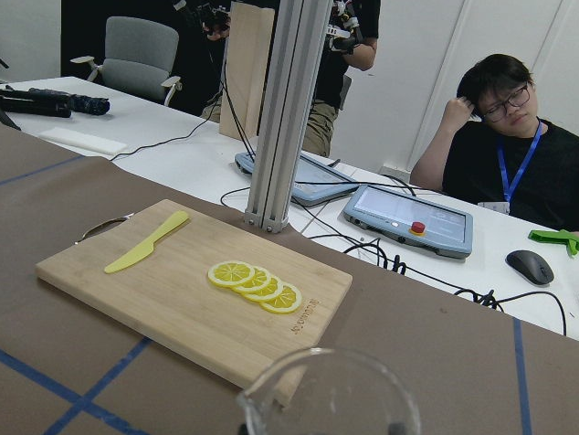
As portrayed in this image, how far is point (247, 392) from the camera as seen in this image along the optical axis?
1.333 feet

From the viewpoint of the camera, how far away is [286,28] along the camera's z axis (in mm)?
550

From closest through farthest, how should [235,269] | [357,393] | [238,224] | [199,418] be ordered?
[199,418] → [357,393] → [235,269] → [238,224]

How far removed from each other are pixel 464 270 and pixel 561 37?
1.75 metres

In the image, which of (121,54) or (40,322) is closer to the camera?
(40,322)

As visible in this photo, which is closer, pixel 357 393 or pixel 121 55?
pixel 357 393

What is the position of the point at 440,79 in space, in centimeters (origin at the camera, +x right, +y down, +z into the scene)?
(81.3, -74.0, 226.8)

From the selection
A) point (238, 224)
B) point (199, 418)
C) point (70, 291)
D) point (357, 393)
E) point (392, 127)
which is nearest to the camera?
point (199, 418)

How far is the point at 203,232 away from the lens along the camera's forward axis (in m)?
0.62

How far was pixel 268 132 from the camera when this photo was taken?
0.61 meters

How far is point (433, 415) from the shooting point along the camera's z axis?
0.44 m

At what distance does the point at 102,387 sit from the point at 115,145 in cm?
86.4

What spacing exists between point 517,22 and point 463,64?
29.6cm

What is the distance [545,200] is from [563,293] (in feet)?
1.63

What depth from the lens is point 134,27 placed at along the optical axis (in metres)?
2.51

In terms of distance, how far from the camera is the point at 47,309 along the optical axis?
0.46 m

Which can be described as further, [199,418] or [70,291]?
[70,291]

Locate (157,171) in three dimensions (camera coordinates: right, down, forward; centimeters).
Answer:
(-33.0, -11.5, 105.5)

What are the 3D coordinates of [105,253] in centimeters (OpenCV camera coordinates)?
(-23.4, 4.6, 53.8)

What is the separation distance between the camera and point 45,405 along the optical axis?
1.208 ft

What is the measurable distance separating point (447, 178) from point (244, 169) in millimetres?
707

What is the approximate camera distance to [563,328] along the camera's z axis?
78.3 centimetres

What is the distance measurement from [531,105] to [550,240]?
1.457 feet
